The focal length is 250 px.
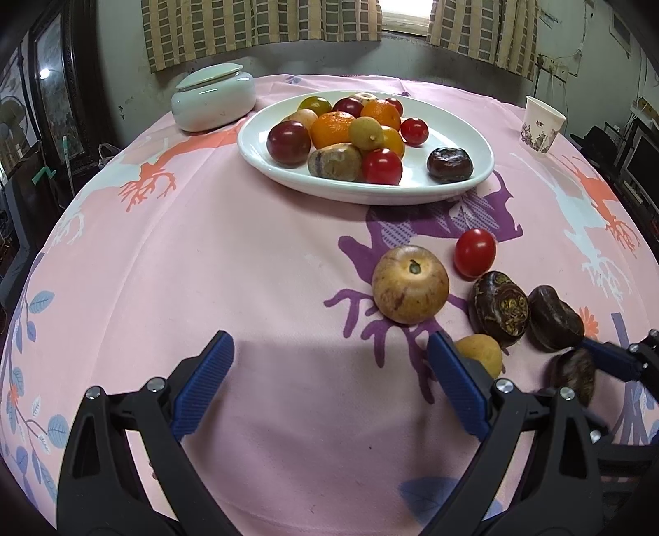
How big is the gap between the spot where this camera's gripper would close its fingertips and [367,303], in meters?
0.025

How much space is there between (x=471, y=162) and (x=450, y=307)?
13.3 cm

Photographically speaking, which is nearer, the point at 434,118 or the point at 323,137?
the point at 323,137

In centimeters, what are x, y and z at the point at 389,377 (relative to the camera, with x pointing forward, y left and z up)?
(11.3, -3.0, -5.7)

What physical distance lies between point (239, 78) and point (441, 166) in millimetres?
307

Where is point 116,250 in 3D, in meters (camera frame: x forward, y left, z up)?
(0.161, 0.183, 0.009)

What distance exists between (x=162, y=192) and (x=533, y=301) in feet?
1.038

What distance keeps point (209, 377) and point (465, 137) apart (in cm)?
31.3

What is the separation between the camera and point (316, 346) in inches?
4.86

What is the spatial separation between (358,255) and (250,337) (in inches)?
3.20

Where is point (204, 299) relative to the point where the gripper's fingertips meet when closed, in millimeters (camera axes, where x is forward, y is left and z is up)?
(8, 75, 12)

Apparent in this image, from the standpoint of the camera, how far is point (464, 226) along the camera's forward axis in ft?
0.562

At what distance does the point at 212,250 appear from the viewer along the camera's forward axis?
0.527 ft

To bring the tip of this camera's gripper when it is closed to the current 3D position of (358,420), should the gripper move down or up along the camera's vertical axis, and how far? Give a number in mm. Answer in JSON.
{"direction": "down", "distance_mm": 39}

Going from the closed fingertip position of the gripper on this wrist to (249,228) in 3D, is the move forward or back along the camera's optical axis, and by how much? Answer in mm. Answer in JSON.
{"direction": "forward", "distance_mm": 42}

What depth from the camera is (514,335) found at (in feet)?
0.336

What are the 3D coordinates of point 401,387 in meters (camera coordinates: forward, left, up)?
(0.109, -0.035, -0.061)

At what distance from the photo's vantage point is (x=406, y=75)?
755 millimetres

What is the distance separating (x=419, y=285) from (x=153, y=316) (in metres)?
0.156

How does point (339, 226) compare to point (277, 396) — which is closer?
point (277, 396)

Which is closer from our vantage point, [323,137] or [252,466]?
[252,466]

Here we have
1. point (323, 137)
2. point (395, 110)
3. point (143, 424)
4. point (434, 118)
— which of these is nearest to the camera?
point (143, 424)

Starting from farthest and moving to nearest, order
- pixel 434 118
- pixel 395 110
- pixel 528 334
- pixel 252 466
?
1. pixel 434 118
2. pixel 395 110
3. pixel 528 334
4. pixel 252 466

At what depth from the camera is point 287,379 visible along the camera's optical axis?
113 mm

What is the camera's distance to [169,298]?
137 mm

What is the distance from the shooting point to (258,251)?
0.525ft

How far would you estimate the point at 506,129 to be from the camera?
1.026ft
